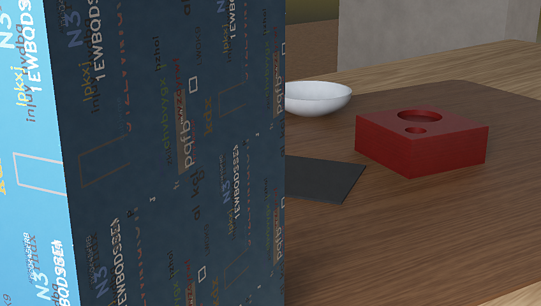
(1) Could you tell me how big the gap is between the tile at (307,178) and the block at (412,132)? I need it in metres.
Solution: about 0.014 m
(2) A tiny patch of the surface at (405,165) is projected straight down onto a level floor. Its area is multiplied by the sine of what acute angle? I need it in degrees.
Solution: about 0 degrees
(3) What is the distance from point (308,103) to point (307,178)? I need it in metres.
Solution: about 0.150 m
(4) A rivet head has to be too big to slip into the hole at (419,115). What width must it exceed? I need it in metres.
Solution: about 0.038 m
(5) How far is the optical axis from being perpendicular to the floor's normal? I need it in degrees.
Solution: about 20 degrees
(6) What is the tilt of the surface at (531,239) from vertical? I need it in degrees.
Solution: about 90 degrees
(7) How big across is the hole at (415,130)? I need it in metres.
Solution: about 0.017 m
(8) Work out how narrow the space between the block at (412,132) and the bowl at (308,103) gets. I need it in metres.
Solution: about 0.079 m
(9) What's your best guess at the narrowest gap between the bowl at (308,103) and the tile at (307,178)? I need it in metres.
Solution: about 0.099 m
